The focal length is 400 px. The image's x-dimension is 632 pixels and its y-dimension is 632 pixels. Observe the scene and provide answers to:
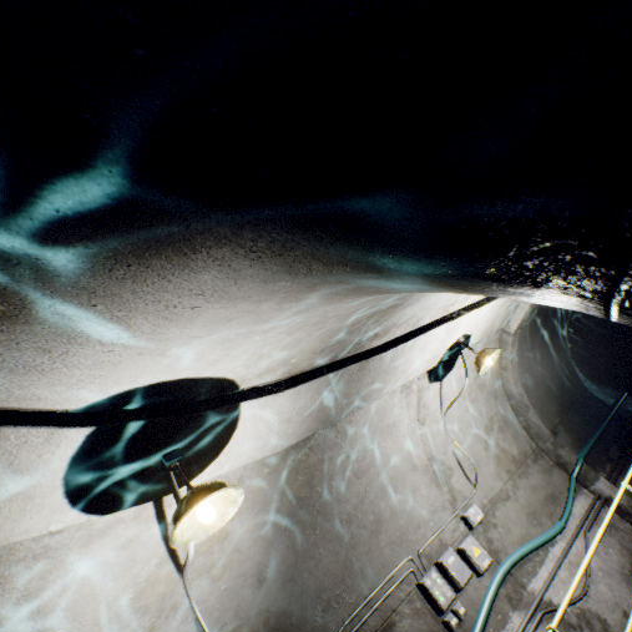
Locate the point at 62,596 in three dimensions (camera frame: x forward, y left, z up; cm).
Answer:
(251, 161, -180)

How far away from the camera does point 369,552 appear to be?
456 centimetres

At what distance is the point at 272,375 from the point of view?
3044mm

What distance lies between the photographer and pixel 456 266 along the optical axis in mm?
959

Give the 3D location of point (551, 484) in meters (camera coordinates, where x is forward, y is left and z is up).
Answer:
(6.34, -3.92, -2.80)

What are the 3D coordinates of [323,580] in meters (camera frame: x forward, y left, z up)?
(4.13, -0.09, -2.84)

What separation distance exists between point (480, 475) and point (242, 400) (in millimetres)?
4790

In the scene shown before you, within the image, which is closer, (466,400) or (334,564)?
(334,564)

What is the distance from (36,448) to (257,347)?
119 centimetres

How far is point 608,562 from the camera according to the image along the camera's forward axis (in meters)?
5.42

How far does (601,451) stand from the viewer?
7239 millimetres

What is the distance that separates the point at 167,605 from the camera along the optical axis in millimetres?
3062

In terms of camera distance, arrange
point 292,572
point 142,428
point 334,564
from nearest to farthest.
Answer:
point 142,428 → point 292,572 → point 334,564

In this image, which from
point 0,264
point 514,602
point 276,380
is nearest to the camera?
point 0,264

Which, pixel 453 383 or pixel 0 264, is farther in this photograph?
pixel 453 383

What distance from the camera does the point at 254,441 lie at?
3.25m

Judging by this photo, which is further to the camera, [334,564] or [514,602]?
[514,602]

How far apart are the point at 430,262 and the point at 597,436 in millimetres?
8515

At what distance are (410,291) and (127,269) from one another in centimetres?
96

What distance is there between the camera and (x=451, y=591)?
4524 millimetres

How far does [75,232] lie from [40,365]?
36.1 inches

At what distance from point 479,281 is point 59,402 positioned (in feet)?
6.48

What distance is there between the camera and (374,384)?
428 centimetres
